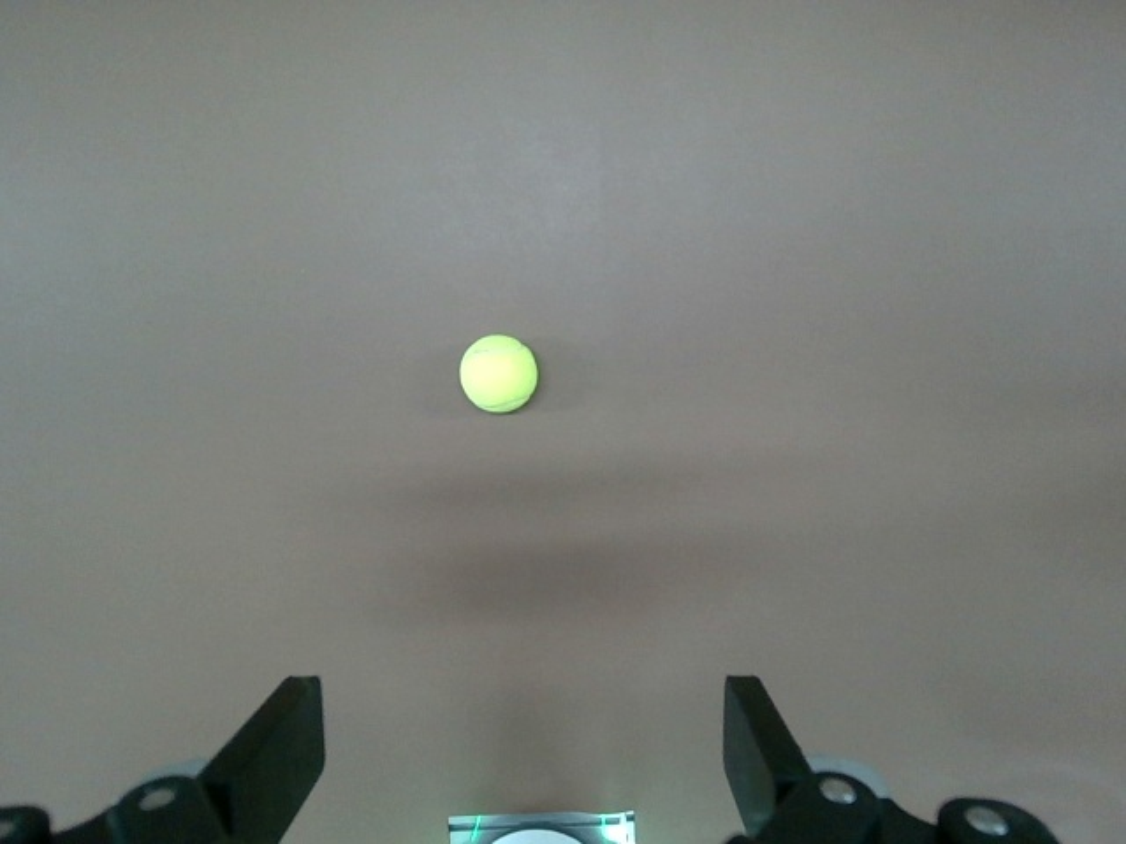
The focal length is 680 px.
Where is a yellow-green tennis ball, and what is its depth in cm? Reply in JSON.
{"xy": [498, 364], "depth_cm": 57.2}
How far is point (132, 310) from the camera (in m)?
0.60
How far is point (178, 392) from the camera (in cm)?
61.7
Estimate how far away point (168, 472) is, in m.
0.63
